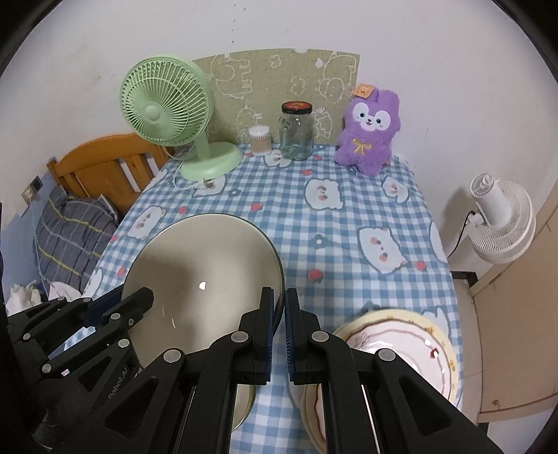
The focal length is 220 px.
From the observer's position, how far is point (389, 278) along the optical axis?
307 mm

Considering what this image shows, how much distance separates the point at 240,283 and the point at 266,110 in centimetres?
51.6

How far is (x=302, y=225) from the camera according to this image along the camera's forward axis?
0.385m

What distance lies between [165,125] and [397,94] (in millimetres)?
550

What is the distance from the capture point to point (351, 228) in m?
0.375

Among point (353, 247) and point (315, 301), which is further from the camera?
point (353, 247)

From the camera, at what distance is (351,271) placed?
0.322m

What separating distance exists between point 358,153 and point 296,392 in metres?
0.479

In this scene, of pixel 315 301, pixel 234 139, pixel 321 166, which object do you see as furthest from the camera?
pixel 234 139

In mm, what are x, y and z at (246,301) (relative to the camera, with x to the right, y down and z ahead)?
(-22, 45, 152)

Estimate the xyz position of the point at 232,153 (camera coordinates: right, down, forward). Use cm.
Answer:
(-11.9, -22.8, 52.4)

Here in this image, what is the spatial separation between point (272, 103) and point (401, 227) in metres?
0.436

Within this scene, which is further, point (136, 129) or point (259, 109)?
point (259, 109)

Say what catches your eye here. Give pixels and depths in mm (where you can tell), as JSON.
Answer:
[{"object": "pink-patterned plate", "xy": [401, 349], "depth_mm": 211}, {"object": "white fan", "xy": [499, 224]}]

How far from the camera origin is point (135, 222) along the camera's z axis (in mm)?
416

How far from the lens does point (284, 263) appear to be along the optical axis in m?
0.339

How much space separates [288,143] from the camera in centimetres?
48.0

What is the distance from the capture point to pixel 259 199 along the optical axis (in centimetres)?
43.4
